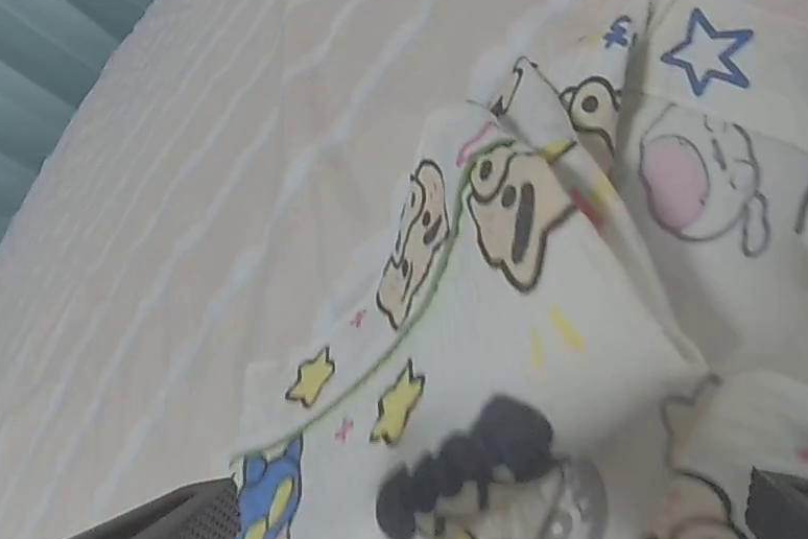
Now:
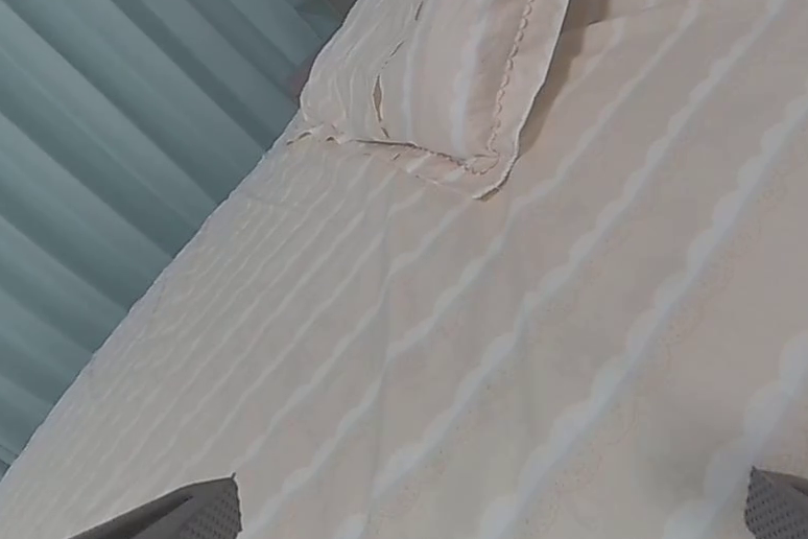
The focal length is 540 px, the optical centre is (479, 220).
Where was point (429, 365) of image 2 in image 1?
[327, 78]
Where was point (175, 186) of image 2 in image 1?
[85, 38]
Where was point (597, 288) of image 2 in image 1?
out of view
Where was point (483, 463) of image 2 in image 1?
[385, 148]
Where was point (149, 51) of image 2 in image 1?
out of view
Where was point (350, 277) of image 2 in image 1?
[248, 36]
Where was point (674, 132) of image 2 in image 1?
out of view
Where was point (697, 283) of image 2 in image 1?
out of view
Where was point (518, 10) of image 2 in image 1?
out of view
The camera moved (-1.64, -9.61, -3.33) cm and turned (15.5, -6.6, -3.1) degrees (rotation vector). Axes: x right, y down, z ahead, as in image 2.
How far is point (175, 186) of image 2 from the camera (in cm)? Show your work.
Same point in image 1: (85, 38)
Lens distortion: too large to triangulate
Estimated depth ≈ 136.6 cm
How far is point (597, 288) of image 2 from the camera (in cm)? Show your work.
Same point in image 1: out of view, so can't triangulate
Estimated depth ≈ 30.4 cm
